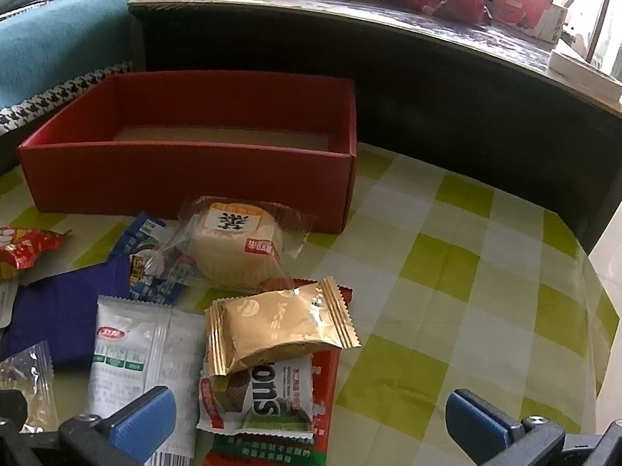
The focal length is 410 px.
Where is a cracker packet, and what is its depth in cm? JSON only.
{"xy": [268, 327], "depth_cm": 21.4}
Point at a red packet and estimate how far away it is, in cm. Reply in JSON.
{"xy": [3, 252], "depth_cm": 23.5}
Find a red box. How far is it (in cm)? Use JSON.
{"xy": [138, 144], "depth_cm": 26.8}
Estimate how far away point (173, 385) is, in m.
0.21
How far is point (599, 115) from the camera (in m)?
0.29
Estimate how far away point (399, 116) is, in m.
0.39
